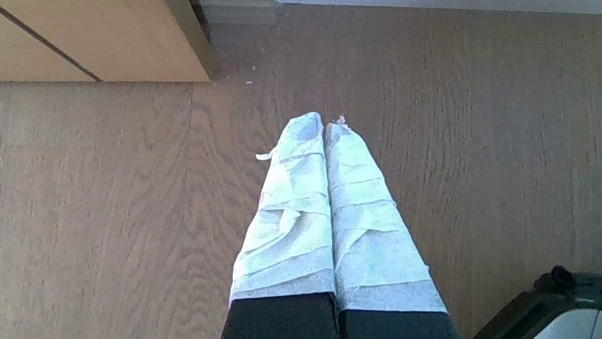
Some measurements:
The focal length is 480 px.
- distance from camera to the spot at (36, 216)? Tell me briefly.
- The spot at (36, 216) has a depth from the camera of 637 mm.
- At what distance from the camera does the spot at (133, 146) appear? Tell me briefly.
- The range from the camera to the spot at (133, 146) is 653 mm.
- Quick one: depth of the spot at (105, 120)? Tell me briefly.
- In camera coordinates, the spot at (105, 120) has a depth of 655 mm.
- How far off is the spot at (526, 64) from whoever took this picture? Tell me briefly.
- Relative to the camera, the spot at (526, 64) sits at a depth of 691 mm.
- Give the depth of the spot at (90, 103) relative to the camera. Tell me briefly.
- The spot at (90, 103) sits 656 mm from the camera.
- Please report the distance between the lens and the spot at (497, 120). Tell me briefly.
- The camera sees the spot at (497, 120) at a depth of 681 mm.
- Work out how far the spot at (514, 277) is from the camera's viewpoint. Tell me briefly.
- The spot at (514, 277) appears at a camera distance of 659 mm.
